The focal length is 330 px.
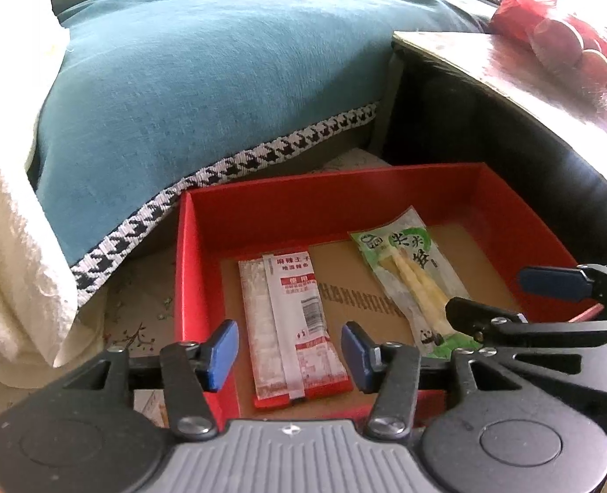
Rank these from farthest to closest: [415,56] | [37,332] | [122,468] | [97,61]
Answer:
[415,56] → [97,61] → [37,332] → [122,468]

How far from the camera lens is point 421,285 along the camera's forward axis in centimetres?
24.9

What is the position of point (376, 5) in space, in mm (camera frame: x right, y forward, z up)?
(100, 338, 318)

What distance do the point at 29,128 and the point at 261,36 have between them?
19.9 centimetres

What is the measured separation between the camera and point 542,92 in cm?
27.3

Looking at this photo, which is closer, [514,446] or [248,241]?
[514,446]

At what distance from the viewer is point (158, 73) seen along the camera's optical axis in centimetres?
19.1

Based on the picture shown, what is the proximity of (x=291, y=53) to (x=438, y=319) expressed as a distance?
0.244 metres

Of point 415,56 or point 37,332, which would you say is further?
point 415,56

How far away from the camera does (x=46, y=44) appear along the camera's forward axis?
7.66 inches

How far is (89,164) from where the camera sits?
0.171 m

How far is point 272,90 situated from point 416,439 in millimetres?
252

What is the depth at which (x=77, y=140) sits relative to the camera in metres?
0.169

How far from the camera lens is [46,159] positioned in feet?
0.549

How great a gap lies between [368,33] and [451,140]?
5.81 inches

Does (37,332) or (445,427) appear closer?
(445,427)

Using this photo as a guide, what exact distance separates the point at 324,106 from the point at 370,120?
0.103m

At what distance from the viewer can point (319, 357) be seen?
0.208m

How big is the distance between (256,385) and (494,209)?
0.275m

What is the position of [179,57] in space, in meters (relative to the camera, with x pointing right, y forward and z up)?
(-0.090, 0.200, 0.141)

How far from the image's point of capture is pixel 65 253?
164mm

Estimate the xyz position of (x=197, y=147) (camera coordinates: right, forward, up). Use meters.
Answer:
(-0.076, 0.219, 0.071)

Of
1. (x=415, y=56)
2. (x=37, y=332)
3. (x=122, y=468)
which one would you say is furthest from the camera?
(x=415, y=56)
